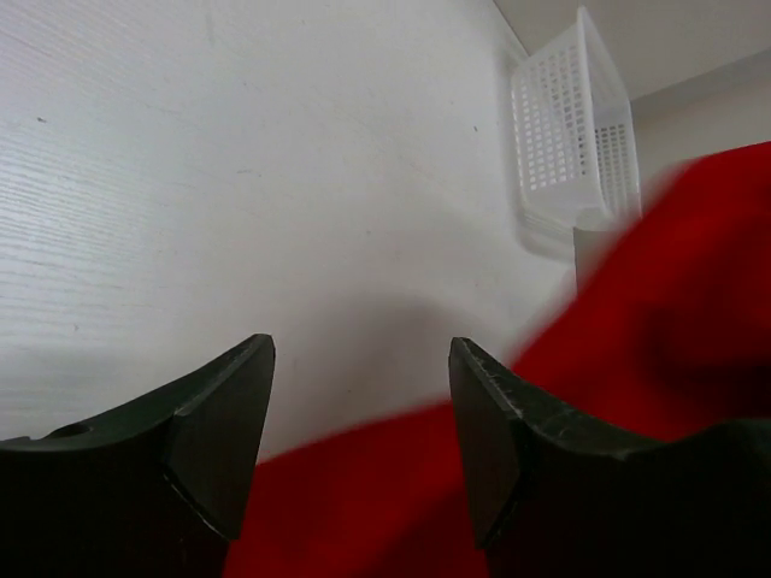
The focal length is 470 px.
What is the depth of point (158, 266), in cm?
22.1
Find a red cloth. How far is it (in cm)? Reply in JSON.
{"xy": [659, 349], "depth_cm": 19.9}
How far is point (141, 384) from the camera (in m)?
0.209
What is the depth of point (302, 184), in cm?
30.3
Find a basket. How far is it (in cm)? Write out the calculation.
Location: (576, 155)
Edge pixels: (561, 35), (583, 211)
Size in the image = sqrt((583 - 561)**2 + (211 - 35)**2) = 177 px
Real size ~ 21.9 cm
Depth = focal length * real size / size in the image = 470 * 21.9 / 177 = 58.2 cm
